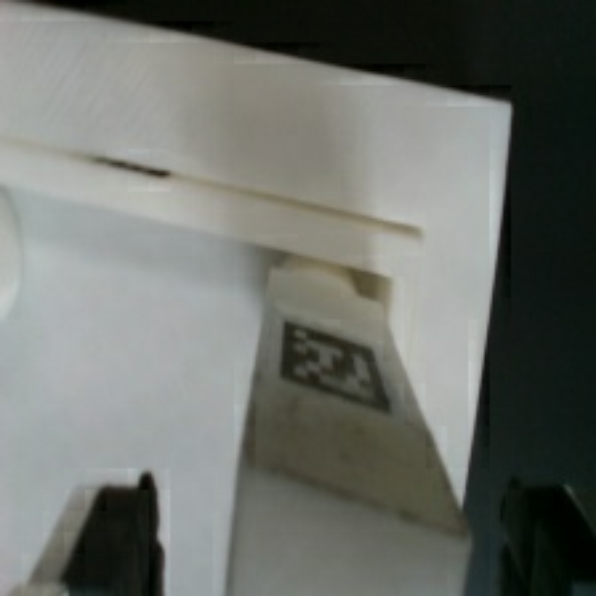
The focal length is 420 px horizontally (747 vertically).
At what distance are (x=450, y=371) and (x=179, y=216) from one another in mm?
80

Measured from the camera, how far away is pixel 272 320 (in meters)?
0.09

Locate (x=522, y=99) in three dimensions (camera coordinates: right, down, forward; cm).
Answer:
(7.0, -3.5, 13.5)

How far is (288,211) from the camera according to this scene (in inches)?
4.49

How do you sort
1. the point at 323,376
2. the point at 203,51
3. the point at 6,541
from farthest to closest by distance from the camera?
the point at 6,541, the point at 203,51, the point at 323,376

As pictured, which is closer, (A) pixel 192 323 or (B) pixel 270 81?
(B) pixel 270 81

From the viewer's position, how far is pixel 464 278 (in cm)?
11.7

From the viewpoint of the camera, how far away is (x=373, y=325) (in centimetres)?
10.5

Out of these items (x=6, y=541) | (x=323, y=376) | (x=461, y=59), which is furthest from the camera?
(x=6, y=541)

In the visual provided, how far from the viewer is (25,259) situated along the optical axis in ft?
0.46

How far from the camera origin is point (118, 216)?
13.9 cm

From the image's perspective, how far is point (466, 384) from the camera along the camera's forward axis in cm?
12.1

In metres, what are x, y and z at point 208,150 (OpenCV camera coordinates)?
(-0.025, -0.021, 0.112)

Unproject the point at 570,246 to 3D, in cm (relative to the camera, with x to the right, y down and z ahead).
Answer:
(9.0, -0.9, 14.1)

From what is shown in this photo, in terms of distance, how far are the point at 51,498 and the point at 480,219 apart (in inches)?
6.06

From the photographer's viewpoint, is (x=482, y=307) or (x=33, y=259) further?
(x=33, y=259)

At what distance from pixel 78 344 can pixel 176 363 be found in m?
0.03

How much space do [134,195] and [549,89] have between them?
0.13 metres

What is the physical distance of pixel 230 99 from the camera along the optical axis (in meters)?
0.11

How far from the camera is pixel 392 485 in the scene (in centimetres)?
6.1

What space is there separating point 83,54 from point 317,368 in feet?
0.25

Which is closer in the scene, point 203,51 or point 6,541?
point 203,51

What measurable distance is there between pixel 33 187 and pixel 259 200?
0.06 m
